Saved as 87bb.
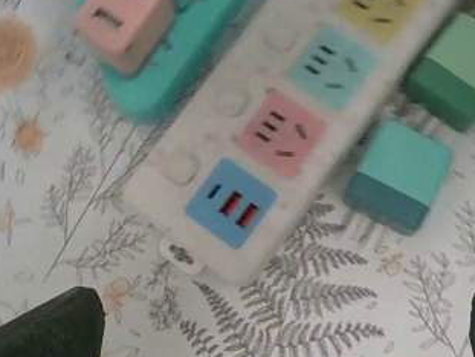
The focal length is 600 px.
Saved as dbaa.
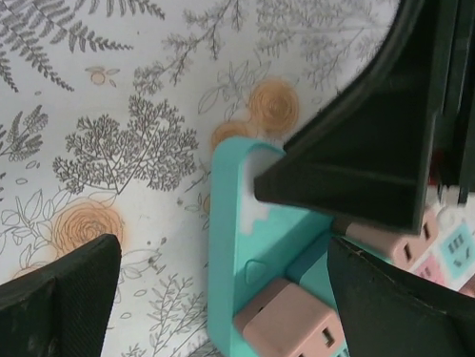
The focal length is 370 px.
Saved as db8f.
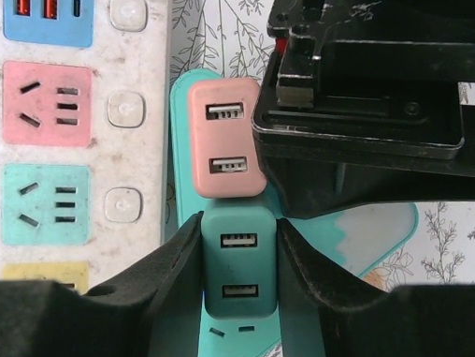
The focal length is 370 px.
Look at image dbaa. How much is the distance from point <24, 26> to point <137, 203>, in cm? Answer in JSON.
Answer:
{"value_cm": 11.4}
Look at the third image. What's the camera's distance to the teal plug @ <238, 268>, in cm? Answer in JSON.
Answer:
{"value_cm": 12.3}
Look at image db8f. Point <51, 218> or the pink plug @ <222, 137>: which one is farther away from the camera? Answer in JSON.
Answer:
{"value": "point <51, 218>"}
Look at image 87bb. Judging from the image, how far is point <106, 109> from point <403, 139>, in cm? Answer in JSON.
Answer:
{"value_cm": 16.5}
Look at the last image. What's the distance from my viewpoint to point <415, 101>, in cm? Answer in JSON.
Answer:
{"value_cm": 9.0}
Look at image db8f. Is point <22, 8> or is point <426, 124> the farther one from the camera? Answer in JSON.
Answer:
{"value": "point <22, 8>"}
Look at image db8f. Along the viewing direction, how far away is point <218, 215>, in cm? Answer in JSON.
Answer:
{"value_cm": 12.3}
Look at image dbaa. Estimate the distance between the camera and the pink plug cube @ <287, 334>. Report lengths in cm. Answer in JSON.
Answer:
{"value_cm": 18.2}
